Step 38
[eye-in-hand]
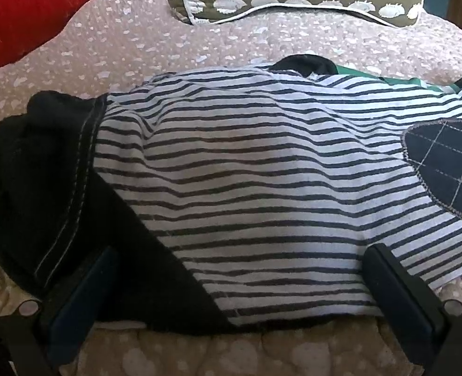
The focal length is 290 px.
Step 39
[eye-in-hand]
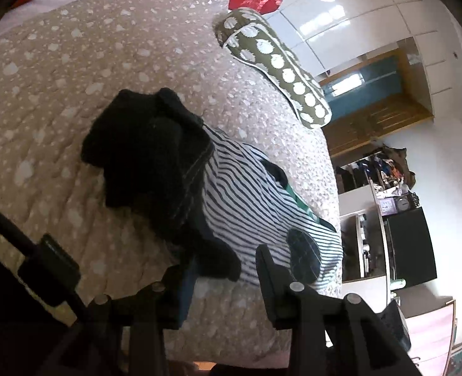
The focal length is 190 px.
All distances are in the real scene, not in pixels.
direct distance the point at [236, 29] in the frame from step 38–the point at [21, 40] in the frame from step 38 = 0.344 meters
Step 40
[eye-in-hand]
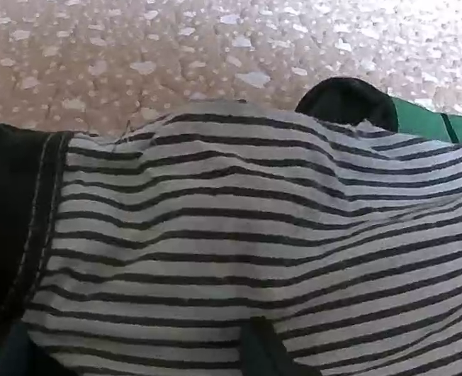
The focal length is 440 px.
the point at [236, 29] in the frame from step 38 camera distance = 0.314 meters
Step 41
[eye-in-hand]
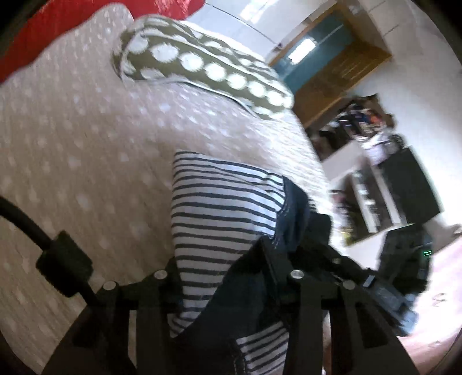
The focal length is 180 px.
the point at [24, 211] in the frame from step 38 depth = 0.095 meters
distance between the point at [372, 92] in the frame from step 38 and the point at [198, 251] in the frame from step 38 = 0.140 meters
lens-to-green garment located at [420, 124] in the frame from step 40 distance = 0.177 meters
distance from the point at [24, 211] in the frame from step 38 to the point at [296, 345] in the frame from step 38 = 0.114 meters
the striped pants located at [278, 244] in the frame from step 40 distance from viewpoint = 0.120 meters
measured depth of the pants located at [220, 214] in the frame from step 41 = 0.106 meters
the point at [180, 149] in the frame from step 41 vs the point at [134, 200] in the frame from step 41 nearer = the point at [134, 200] in the frame from step 41
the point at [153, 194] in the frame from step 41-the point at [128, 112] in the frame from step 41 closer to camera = the point at [153, 194] in the frame from step 41
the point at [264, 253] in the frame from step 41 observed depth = 0.097 meters
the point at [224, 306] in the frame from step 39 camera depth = 0.156 meters
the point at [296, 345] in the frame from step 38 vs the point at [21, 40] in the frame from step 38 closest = the point at [296, 345] in the frame from step 38
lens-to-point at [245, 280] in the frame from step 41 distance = 0.097 meters
